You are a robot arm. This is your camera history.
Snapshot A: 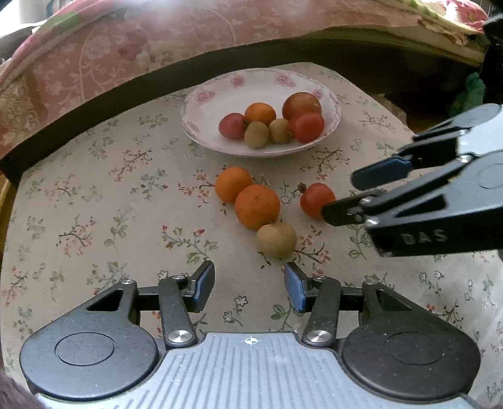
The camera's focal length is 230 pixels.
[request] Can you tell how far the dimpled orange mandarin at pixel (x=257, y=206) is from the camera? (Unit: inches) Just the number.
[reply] 7.0
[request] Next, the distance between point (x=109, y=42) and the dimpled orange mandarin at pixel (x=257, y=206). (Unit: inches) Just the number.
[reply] 12.7
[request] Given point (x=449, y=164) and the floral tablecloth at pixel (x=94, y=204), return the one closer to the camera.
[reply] point (x=449, y=164)
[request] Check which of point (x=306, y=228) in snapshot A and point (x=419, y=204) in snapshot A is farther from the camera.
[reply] point (x=306, y=228) in snapshot A
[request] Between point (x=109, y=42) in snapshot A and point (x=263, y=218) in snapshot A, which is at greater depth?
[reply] point (x=109, y=42) in snapshot A
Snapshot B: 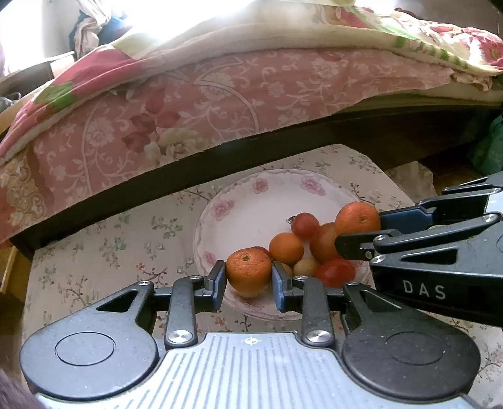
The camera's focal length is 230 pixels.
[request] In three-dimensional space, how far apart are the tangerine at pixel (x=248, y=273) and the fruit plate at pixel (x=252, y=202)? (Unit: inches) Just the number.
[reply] 6.0
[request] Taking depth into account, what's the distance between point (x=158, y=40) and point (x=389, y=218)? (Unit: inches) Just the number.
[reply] 12.6
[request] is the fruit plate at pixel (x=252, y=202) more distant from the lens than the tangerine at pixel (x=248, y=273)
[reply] yep
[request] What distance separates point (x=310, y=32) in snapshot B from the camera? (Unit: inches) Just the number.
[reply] 10.3
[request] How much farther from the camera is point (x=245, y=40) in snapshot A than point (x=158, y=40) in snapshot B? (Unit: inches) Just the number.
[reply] 3.0
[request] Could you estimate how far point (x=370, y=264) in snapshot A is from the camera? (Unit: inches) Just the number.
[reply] 6.8
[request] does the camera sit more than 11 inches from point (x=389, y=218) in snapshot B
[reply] nope
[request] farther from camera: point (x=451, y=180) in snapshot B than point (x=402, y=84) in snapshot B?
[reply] yep
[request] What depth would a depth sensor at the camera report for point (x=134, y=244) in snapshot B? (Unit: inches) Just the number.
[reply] 11.0
